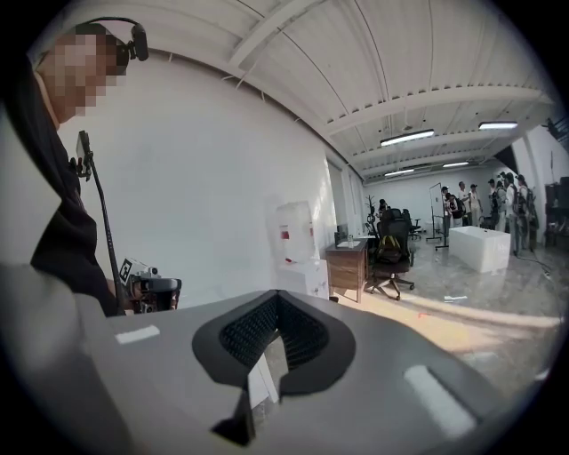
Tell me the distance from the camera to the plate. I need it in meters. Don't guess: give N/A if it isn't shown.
N/A
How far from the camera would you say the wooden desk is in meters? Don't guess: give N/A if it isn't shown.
1.61 m
